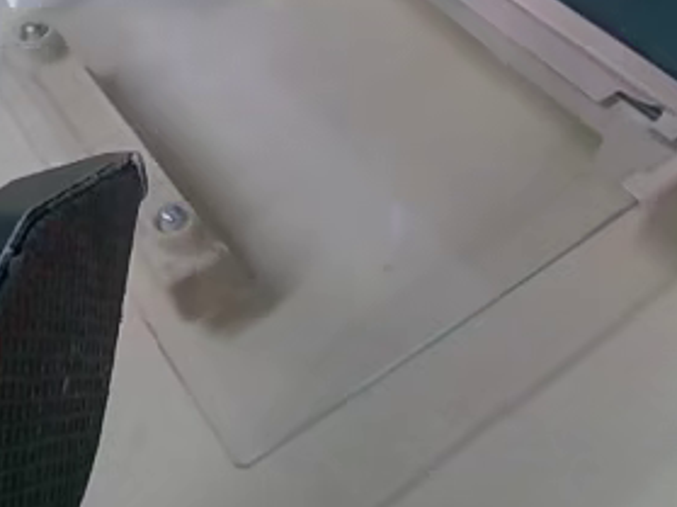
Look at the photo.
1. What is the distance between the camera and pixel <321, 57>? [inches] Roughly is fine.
14 inches
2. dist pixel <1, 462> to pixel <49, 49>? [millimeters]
302 millimeters
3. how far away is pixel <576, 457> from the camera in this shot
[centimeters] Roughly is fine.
25 centimeters
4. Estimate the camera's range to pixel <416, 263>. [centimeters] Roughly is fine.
29 centimeters
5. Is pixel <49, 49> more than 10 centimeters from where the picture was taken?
yep
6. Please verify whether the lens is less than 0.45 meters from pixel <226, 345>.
yep
